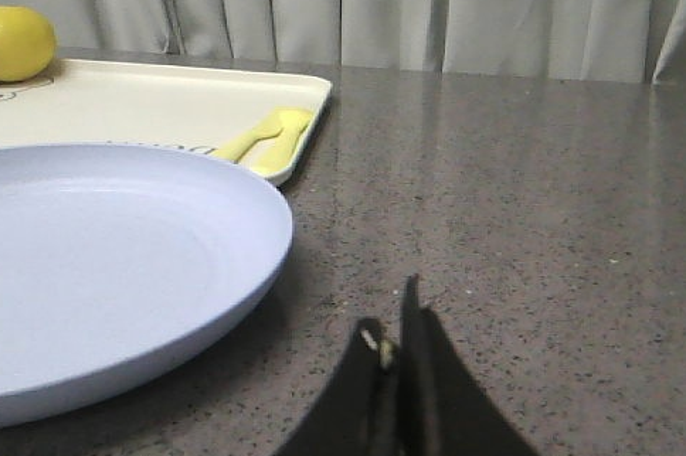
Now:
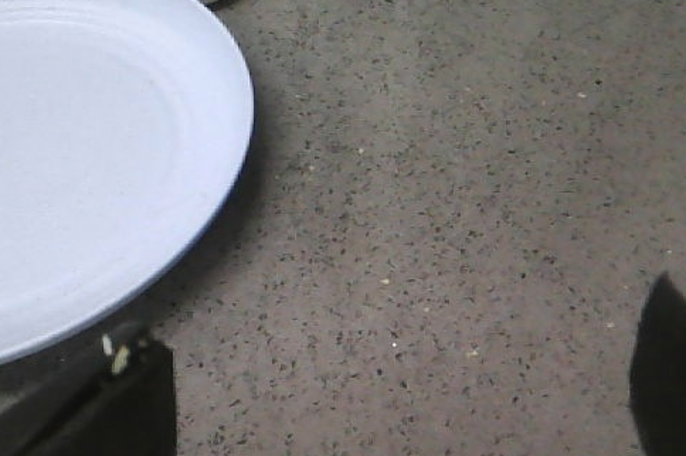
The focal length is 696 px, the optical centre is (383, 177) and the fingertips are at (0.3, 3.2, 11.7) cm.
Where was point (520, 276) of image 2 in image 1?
[575, 395]
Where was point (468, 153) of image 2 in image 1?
[505, 298]
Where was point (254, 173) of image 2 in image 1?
[287, 306]
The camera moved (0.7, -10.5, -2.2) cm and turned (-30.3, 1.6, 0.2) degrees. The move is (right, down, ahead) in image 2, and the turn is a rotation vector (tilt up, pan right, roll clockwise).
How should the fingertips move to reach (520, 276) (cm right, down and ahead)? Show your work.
In image 1: (575, 395)
Lens distortion: small
With the camera's turn undone = (575, 395) rotated by (30.3, -1.6, -0.2) degrees = (550, 17)
Disparity in y = 17 - 276 = -259 px
Pixels from centre = 17 - 177 = -160 px
Depth = (focal length * move down - pixels from centre * move ahead) / disparity = (696 * (-10.5) - (-160) * (-2.2)) / (-259) = (-7308 - 352) / (-259) = -7660 / (-259) = 29.6 cm
Right of the camera = (x - centre x) * depth / focal length = (520 - 383) * 29.6 / 696 = 5.8 cm
Down from the camera = (y - centre y) * depth / focal length = (276 - 177) * 29.6 / 696 = 4.2 cm
Offset = (right, down, depth) - fingertips = (5.8, 4.2, 29.6) - (0.3, 3.2, 11.7) = (5.5, 1.0, 17.9) cm
Would the fingertips close on that exact spot? no
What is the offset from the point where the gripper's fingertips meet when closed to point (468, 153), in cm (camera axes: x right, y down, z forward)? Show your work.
In image 1: (505, 298)
Lens distortion: small
With the camera's turn undone = (505, 298) rotated by (30.3, -1.6, -0.2) degrees = (490, -83)
Disparity in y = -83 - 153 = -236 px
Pixels from centre = -83 - 177 = -260 px
Depth = (focal length * move down - pixels from centre * move ahead) / disparity = (696 * (-10.5) - (-260) * (-2.2)) / (-236) = (-7308 - 572) / (-236) = -7880 / (-236) = 33.4 cm
Right of the camera = (x - centre x) * depth / focal length = (468 - 383) * 33.4 / 696 = 4.1 cm
Down from the camera = (y - centre y) * depth / focal length = (153 - 177) * 33.4 / 696 = -1.2 cm
Offset = (right, down, depth) - fingertips = (4.1, -1.2, 33.4) - (0.3, 3.2, 11.7) = (3.8, -4.4, 21.7) cm
Would the fingertips close on that exact spot? no
